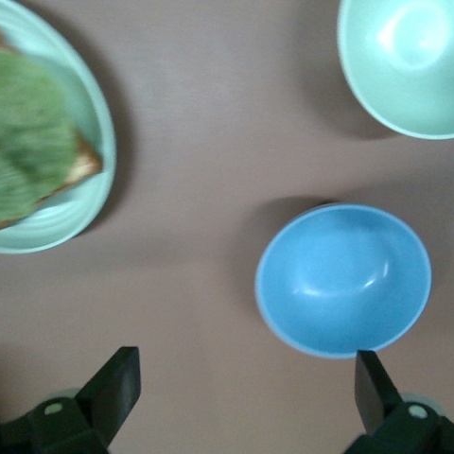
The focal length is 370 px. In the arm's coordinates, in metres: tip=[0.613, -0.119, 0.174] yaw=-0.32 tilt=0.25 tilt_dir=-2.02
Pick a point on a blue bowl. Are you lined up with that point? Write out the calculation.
Blue bowl: at (342, 276)
Spot straight below the gripper: (262, 257)
Gap right in the picture ≈ 0.070 m
Gap up in the picture ≈ -0.038 m
Picture right, in the arm's axes = (cos(yaw), sin(yaw)) = (cos(-0.32), sin(-0.32)) = (0.949, -0.315)
Picture up, in the arm's axes = (-sin(yaw), cos(yaw)) = (0.315, 0.949)
Move = gap right × picture right + gap up × picture up = 0.070 × (0.949, -0.315) + (-0.038) × (0.315, 0.949) = (0.054, -0.058) m
New position = tip + move = (0.613, -0.119) + (0.054, -0.058) = (0.667, -0.177) m
Length of the move = √(0.054² + (-0.058)²) = 0.079 m
Lined up (within 0.02 m)? 0.079 ≥ 0.02, so no
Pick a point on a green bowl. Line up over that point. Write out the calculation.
Green bowl: at (437, 68)
Spot straight below the gripper: (262, 257)
Gap right in the picture ≈ 0.131 m
Gap up in the picture ≈ 0.136 m
Picture right, in the arm's axes = (cos(yaw), sin(yaw)) = (cos(-0.32), sin(-0.32)) = (0.949, -0.315)
Picture up, in the arm's axes = (-sin(yaw), cos(yaw)) = (0.315, 0.949)
Move = gap right × picture right + gap up × picture up = 0.131 × (0.949, -0.315) + 0.136 × (0.315, 0.949) = (0.167, 0.088) m
New position = tip + move = (0.613, -0.119) + (0.167, 0.088) = (0.780, -0.031) m
Length of the move = √(0.167² + 0.088²) = 0.189 m
Lined up before the move (within 0.02 m)? 0.189 ≥ 0.02, so no
